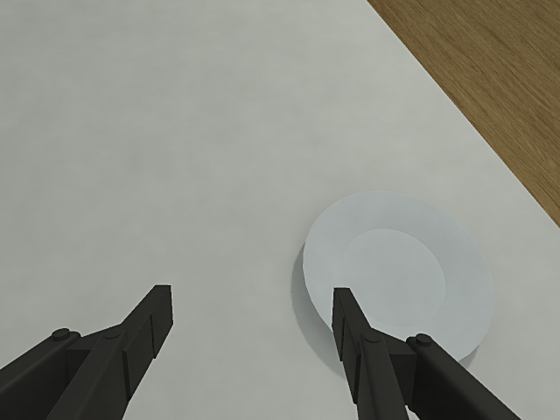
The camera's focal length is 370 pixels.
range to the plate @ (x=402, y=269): 35 cm
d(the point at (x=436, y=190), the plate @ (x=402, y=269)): 11 cm
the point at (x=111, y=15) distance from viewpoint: 55 cm
